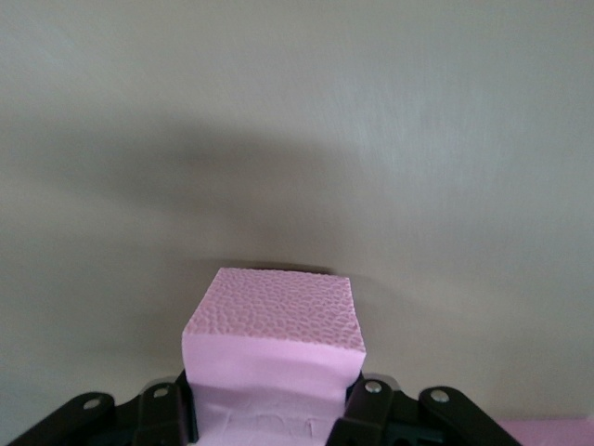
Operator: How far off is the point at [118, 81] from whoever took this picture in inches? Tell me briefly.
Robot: Close to 6.5 inches.
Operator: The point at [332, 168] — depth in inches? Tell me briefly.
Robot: 6.8 inches, roughly.
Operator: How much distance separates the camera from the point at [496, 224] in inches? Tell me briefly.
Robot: Depth: 7.0 inches.
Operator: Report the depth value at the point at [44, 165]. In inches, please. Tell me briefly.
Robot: Somewhere near 6.8 inches.
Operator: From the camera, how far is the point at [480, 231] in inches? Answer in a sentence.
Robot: That's 7.1 inches.
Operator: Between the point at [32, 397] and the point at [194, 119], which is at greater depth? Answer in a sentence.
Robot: It would be the point at [32, 397].
